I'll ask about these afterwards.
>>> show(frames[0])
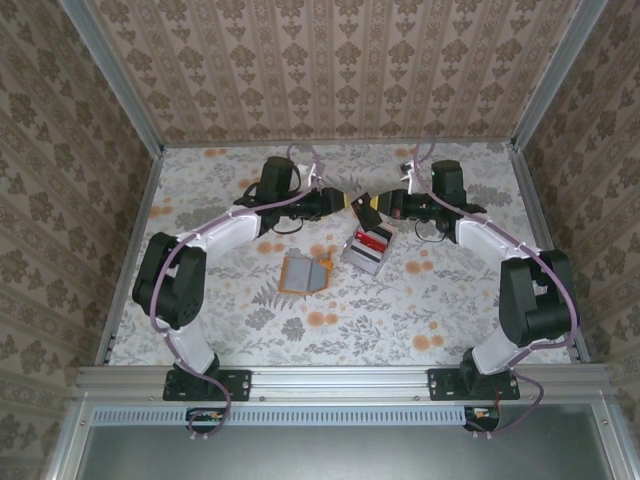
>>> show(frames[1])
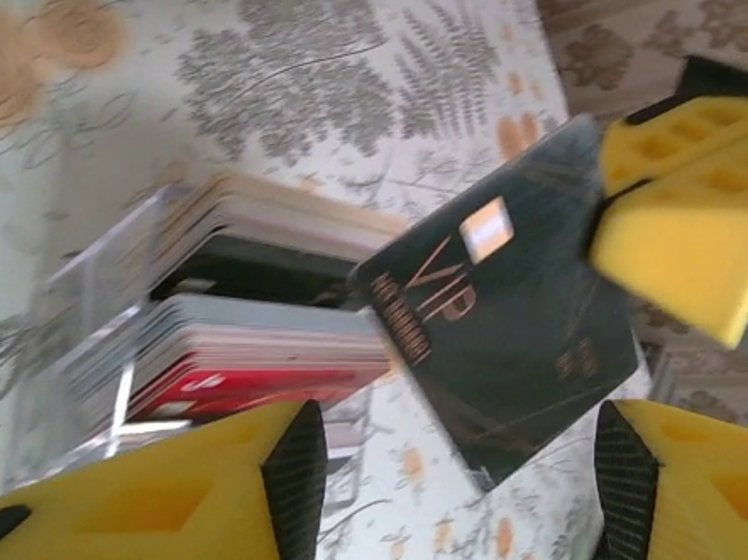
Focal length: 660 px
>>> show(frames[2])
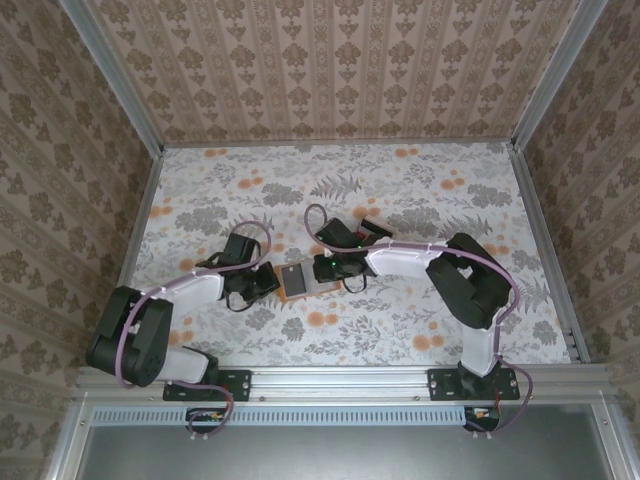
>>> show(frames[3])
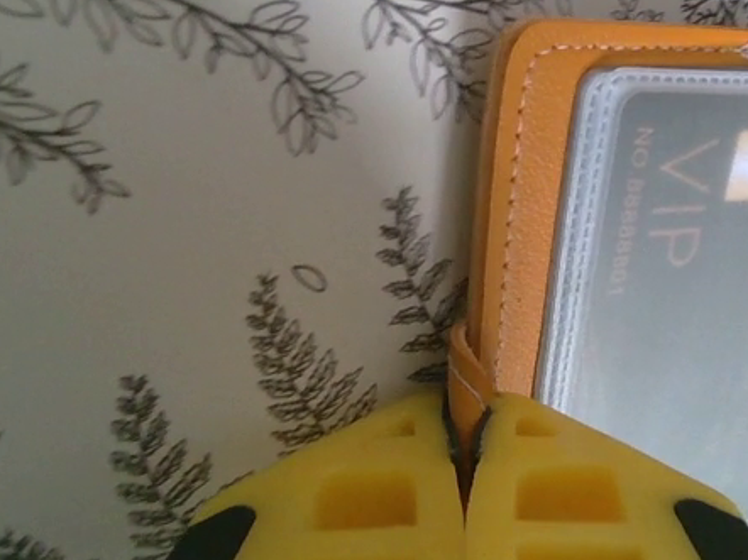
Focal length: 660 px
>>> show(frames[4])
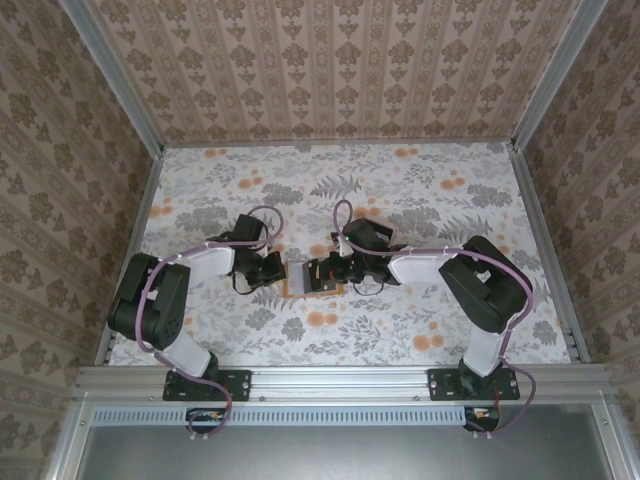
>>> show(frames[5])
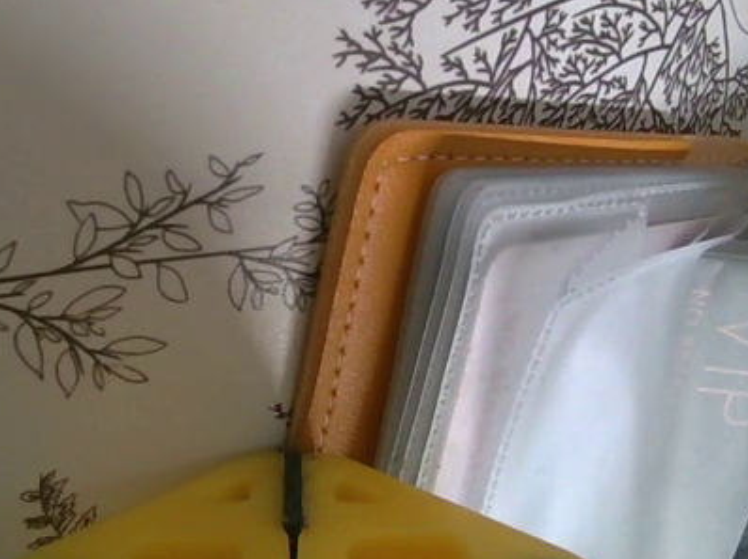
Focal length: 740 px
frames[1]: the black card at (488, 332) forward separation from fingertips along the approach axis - 4.0 cm.
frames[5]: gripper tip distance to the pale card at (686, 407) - 6.3 cm.
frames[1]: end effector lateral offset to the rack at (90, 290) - Left: 11.5 cm.
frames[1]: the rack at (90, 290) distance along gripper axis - 10.0 cm.
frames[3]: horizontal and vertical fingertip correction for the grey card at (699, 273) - Right: 3.8 cm and up: 1.4 cm.
